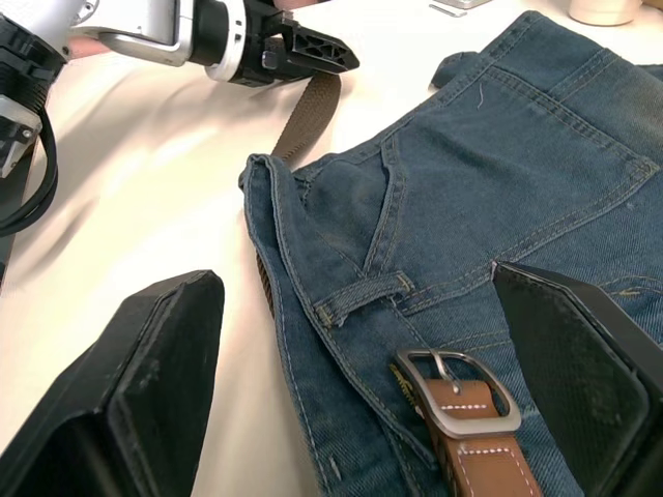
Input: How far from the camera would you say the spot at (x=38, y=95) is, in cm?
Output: 25.0 cm.
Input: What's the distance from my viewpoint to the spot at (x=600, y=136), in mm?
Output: 286 mm.
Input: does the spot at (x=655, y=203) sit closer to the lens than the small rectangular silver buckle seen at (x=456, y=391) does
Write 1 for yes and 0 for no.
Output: 0
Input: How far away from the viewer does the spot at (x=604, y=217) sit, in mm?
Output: 232 mm.
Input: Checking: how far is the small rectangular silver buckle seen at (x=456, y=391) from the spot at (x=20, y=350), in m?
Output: 0.238 m.
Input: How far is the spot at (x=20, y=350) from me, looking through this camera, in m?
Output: 0.229 m.
